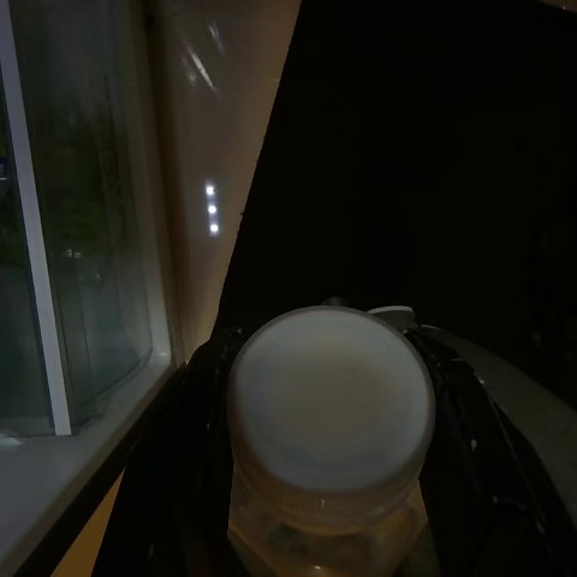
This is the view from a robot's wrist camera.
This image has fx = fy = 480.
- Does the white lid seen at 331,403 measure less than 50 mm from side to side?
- Yes
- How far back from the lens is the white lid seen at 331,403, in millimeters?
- Roughly 82 mm from the viewpoint.
